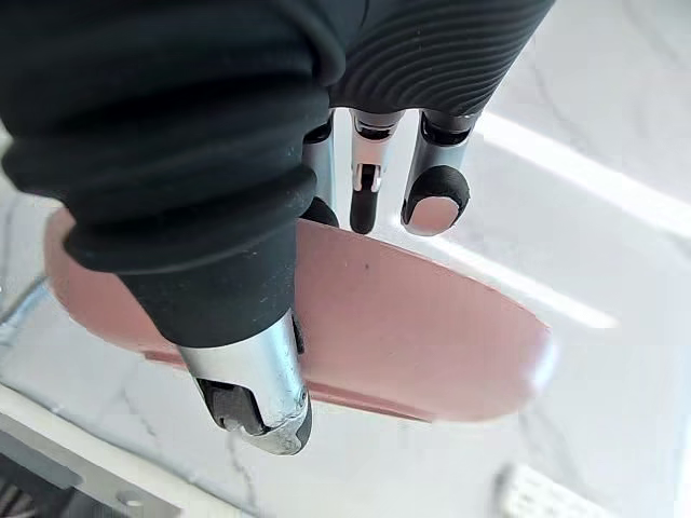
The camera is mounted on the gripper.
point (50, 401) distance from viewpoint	0.469 metres
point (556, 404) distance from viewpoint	0.492 metres
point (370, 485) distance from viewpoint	0.461 metres
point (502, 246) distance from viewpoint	0.527 metres
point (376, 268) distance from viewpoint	0.085 metres
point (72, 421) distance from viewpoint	0.466 metres
